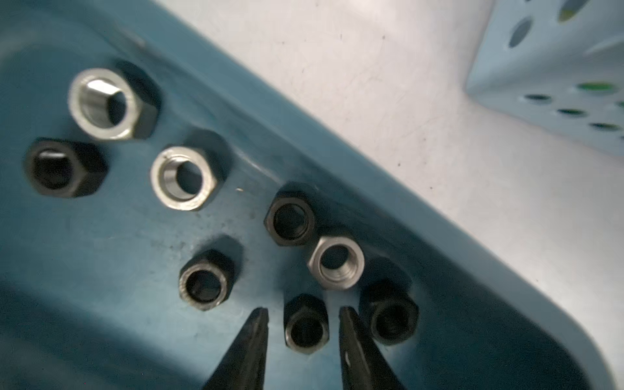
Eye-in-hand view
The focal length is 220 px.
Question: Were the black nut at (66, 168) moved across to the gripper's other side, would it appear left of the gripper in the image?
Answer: no

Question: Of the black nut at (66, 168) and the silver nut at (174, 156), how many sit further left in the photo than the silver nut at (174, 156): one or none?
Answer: one

